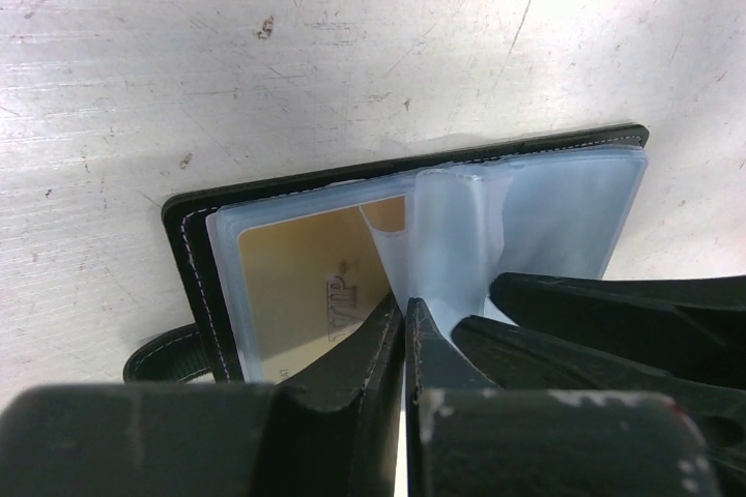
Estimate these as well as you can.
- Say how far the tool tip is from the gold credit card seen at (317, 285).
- 1.3 in
